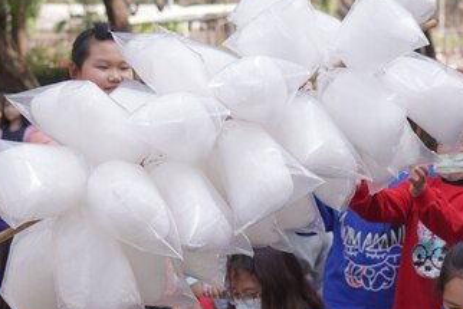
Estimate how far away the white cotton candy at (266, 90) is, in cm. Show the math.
Edges: (235, 118), (294, 63)
True span ≈ 17.2 cm
Span in the image = √((294 - 235)² + (118 - 63)²) = 81 px
Focal length ≈ 1130 px
Depth = focal length · true span / span in the image = 1130 · 17.2 / 81 = 240.0 cm
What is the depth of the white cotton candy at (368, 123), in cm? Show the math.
Edges: (328, 73), (395, 154)
True span ≈ 23.9 cm
Span in the image = √((395 - 328)² + (154 - 73)²) = 105 px
Depth = focal length · true span / span in the image = 1130 · 23.9 / 105 = 257.2 cm
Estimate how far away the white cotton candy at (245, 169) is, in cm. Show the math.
Edges: (225, 122), (273, 213)
True span ≈ 21.9 cm
Span in the image = √((273 - 225)² + (213 - 122)²) = 103 px
Depth = focal length · true span / span in the image = 1130 · 21.9 / 103 = 240.3 cm
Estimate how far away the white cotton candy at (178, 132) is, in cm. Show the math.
Edges: (130, 117), (225, 117)
True span ≈ 20.0 cm
Span in the image = 225 - 130 = 95 px
Depth = focal length · true span / span in the image = 1130 · 20.0 / 95 = 237.9 cm
